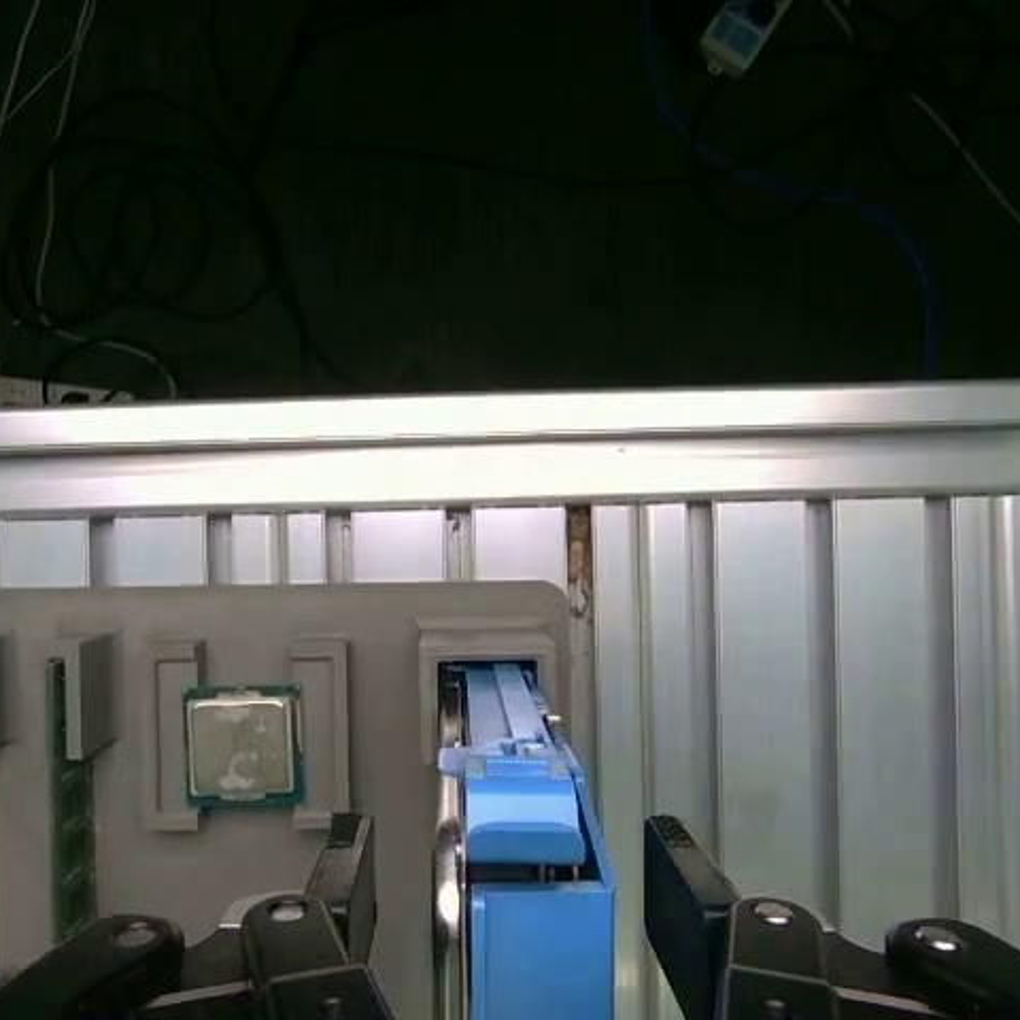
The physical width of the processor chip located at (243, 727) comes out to 0.034 m.
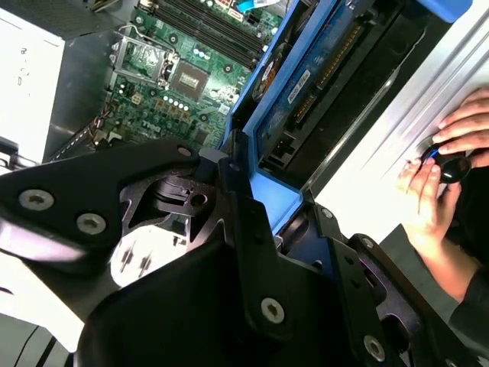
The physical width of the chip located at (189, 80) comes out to 0.041 m.
